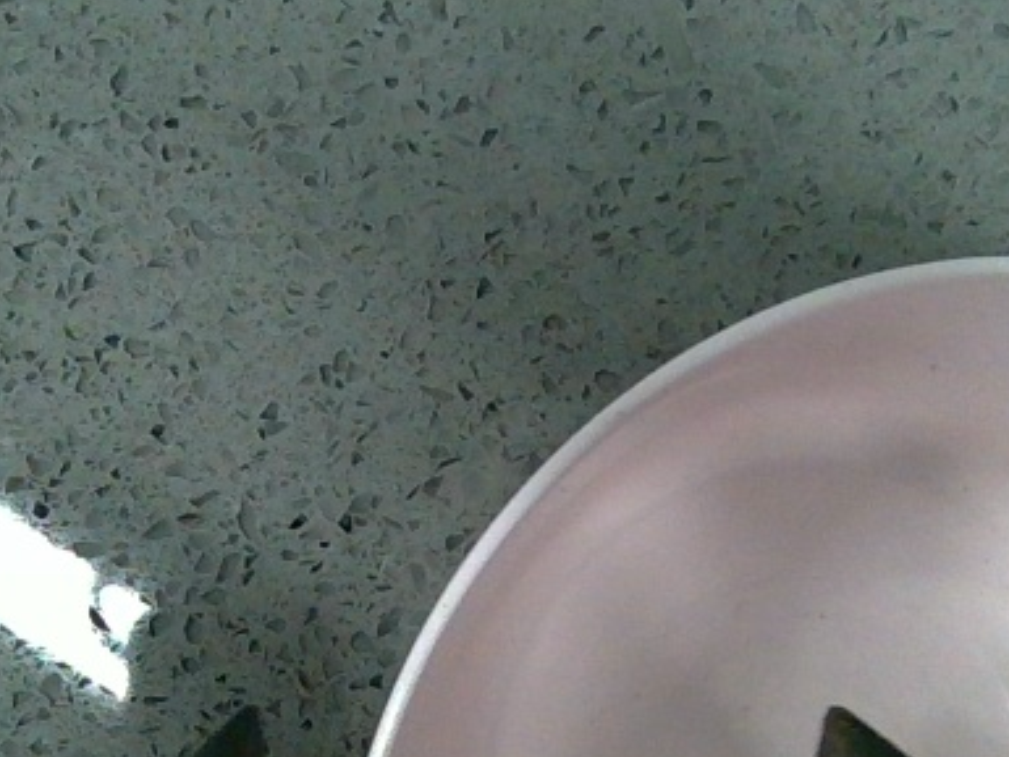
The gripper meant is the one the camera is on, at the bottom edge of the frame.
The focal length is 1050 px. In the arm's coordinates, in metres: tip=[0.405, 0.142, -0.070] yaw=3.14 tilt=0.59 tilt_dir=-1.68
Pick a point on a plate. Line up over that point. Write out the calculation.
Plate: at (955, 501)
Going straight down, the gripper lands at: (484, 698)
Offset right in the image ~ 0.060 m
Offset up in the image ~ 0.025 m
Image right, in the arm's axes = (cos(yaw), sin(yaw)) = (cos(3.14), sin(3.14)) = (-1.000, 0.002)
Image up, in the arm's axes = (-sin(yaw), cos(yaw)) = (-0.002, -1.000)
Move = offset right * image right + offset up * image up = 0.060 * (-1.000, 0.002) + 0.025 * (-0.002, -1.000) = (-0.060, -0.025) m
Goal = tip + move = (0.405, 0.142) + (-0.060, -0.025) = (0.345, 0.117) m
Length of the move = sqrt((-0.060)**2 + (-0.025)**2) = 0.065 m
Lined up to begin with (within 0.02 m)? 0.065 >= 0.02, so no
